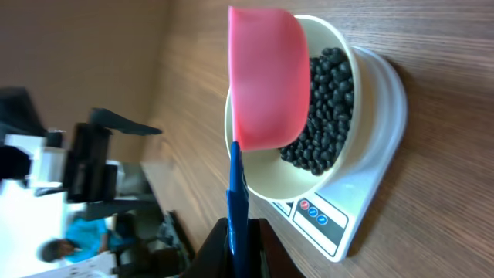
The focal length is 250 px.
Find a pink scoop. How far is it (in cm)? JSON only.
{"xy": [268, 52], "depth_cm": 12.9}
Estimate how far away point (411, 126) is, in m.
0.229
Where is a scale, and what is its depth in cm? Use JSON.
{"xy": [325, 215], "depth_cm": 27.5}
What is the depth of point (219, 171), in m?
0.505
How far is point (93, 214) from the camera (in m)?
0.292
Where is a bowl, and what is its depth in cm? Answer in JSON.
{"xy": [280, 182], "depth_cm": 25.8}
